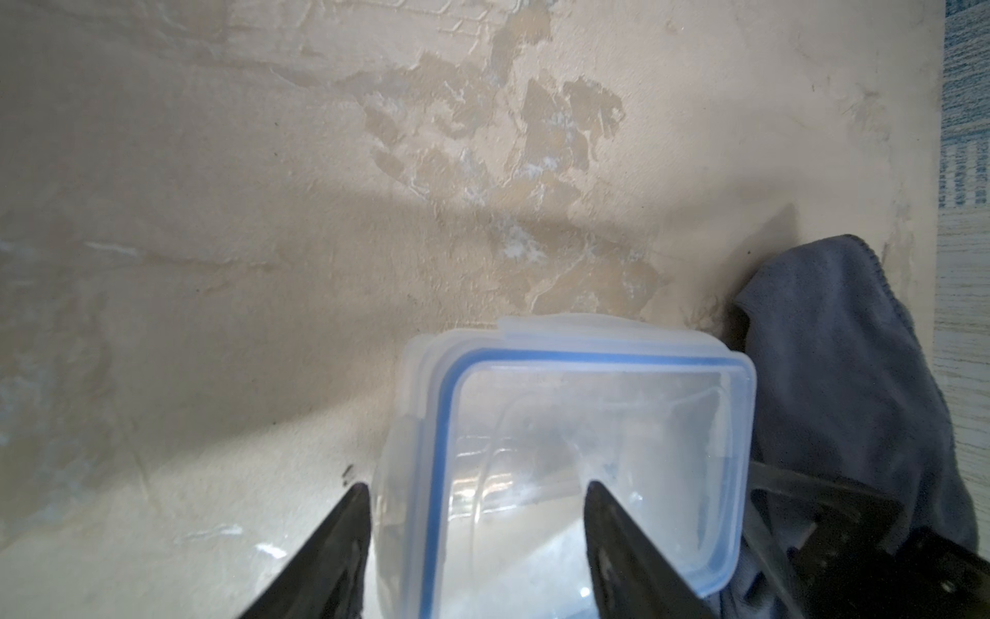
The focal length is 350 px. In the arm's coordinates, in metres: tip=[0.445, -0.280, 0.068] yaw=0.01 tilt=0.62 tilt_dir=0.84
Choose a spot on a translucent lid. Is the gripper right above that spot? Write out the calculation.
Translucent lid: at (503, 475)
Going straight down, the gripper lands at: (429, 435)
Offset right in the image ≈ 0.026 m
Offset up in the image ≈ -0.015 m
Image right, in the arm's axes = (cos(yaw), sin(yaw)) = (cos(0.01), sin(0.01)) = (1.000, 0.010)
Image up, in the arm's axes = (-sin(yaw), cos(yaw)) = (-0.010, 1.000)
Move = offset right * image right + offset up * image up = 0.026 * (1.000, 0.010) + (-0.015) * (-0.010, 1.000) = (0.026, -0.015) m
Target = tip + move = (0.445, -0.280) + (0.026, -0.015) = (0.471, -0.295) m
Length of the move = sqrt(0.026^2 + (-0.015)^2) = 0.030 m
Lined up (within 0.02 m)? 0.030 >= 0.02, so no
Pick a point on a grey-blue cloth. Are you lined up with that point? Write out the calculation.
Grey-blue cloth: at (851, 405)
Going straight down, the gripper lands at: (429, 435)
Offset right in the image ≈ 0.214 m
Offset up in the image ≈ -0.005 m (as if seen from straight overhead; perspective puts the point's pixel above the landing spot)
Image right, in the arm's axes = (cos(yaw), sin(yaw)) = (cos(0.01), sin(0.01)) = (1.000, 0.010)
Image up, in the arm's axes = (-sin(yaw), cos(yaw)) = (-0.010, 1.000)
Move = offset right * image right + offset up * image up = 0.214 * (1.000, 0.010) + (-0.005) * (-0.010, 1.000) = (0.214, -0.003) m
Target = tip + move = (0.445, -0.280) + (0.214, -0.003) = (0.659, -0.283) m
Length of the move = sqrt(0.214^2 + (-0.003)^2) = 0.214 m
Lined up (within 0.02 m)? 0.214 >= 0.02, so no
